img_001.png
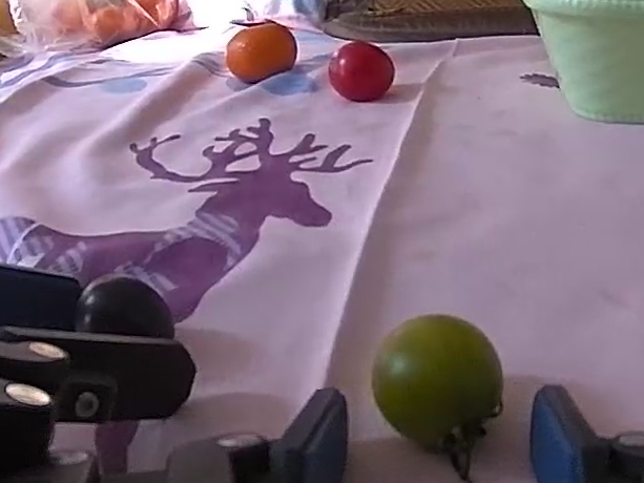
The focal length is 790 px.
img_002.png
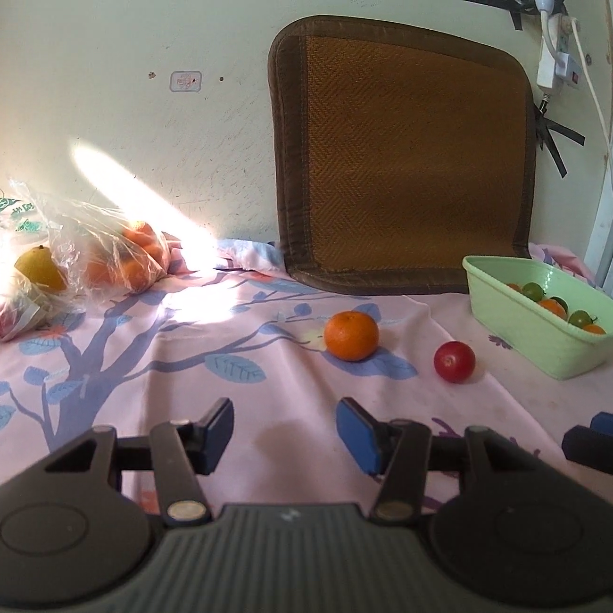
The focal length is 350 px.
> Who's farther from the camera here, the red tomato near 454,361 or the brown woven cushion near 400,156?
the brown woven cushion
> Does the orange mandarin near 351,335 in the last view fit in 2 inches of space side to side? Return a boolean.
true
